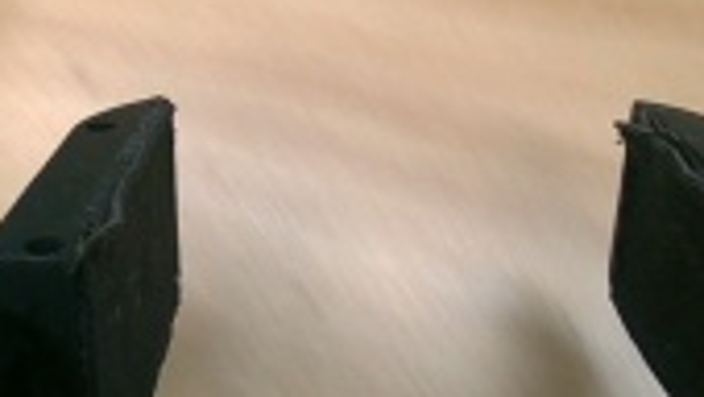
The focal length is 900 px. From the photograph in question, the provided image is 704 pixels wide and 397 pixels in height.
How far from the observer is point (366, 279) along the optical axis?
0.391 ft

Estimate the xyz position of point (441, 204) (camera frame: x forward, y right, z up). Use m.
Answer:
(0.125, 0.012, -0.001)

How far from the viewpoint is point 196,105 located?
12.9 centimetres

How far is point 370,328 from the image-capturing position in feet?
0.381

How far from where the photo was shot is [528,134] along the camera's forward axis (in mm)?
130

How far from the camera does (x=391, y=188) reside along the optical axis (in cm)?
12.5

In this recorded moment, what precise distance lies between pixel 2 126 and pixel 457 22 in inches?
2.73

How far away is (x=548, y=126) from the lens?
13.1 centimetres

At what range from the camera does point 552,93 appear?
0.439 ft

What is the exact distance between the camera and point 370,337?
0.380ft

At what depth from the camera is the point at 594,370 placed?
11.6 cm

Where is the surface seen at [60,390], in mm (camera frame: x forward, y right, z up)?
(69, -22, -15)

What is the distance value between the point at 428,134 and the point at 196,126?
0.033m

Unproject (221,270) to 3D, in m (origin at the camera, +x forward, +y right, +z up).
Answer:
(0.118, -0.017, -0.009)

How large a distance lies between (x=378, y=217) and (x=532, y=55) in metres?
0.036
